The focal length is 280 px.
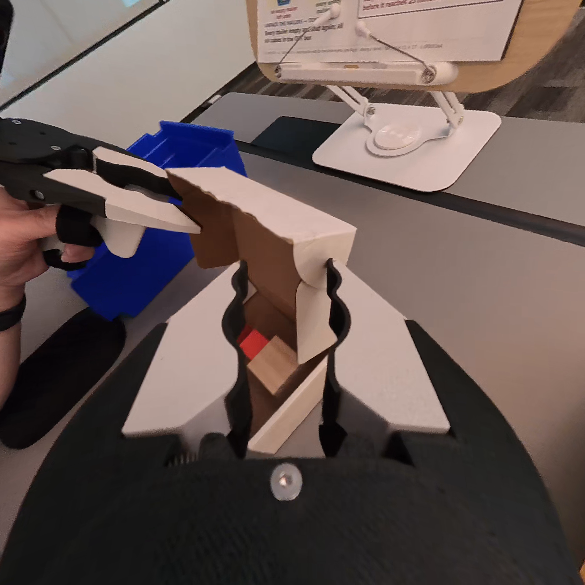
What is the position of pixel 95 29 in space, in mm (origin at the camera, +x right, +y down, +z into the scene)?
(-1484, -1998, 2062)

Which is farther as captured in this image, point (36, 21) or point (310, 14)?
point (36, 21)

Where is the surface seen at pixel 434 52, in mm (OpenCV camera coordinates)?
(120, -201, 230)

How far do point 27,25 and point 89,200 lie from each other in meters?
2.93

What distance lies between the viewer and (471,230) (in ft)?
0.99

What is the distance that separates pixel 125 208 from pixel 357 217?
267 mm

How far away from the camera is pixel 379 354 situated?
8.1 cm

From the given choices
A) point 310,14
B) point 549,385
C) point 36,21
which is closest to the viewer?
point 549,385

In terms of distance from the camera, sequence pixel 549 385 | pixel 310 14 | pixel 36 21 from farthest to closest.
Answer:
pixel 36 21
pixel 310 14
pixel 549 385

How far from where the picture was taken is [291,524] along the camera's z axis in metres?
0.05

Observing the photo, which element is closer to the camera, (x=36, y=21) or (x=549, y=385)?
(x=549, y=385)

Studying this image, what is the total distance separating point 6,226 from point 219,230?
15.2 cm

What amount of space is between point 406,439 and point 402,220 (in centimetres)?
32.0

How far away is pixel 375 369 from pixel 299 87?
286.6 cm

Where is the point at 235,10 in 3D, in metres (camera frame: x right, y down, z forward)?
(-0.531, -2.675, 2.582)

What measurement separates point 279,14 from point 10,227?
348 millimetres

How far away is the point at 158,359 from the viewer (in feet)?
0.26

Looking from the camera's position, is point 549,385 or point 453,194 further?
point 453,194

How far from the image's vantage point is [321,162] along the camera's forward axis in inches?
17.42

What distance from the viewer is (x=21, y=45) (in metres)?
1.87

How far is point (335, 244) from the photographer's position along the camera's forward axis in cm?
15.1

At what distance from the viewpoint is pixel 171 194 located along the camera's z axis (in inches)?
9.74

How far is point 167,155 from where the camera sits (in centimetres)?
51.6
